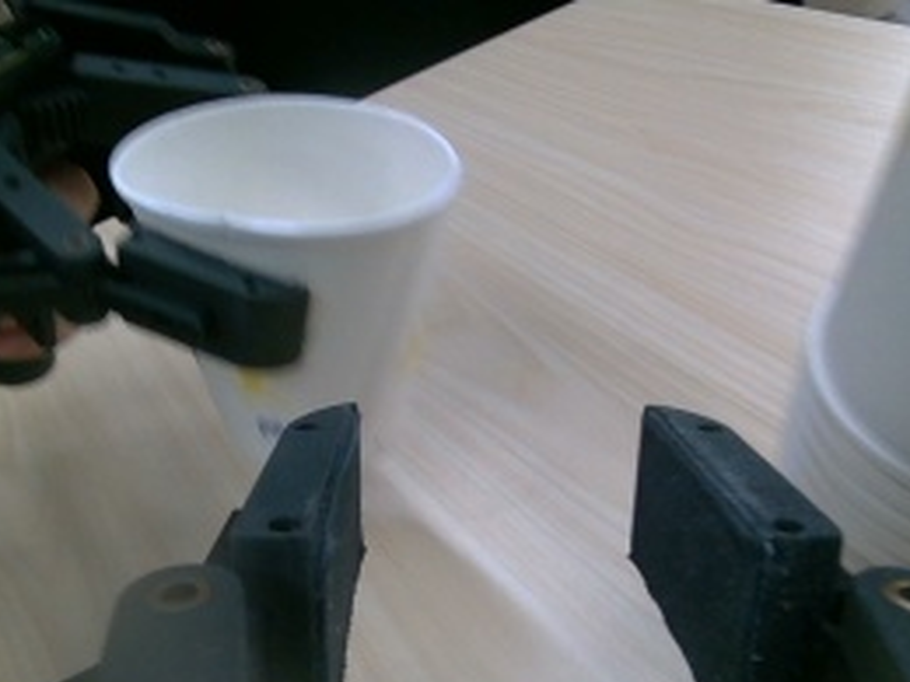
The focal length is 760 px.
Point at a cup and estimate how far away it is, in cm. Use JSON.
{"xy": [302, 183], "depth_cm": 20.0}
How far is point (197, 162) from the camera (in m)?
0.186
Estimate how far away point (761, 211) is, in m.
0.339
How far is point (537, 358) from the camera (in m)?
0.297
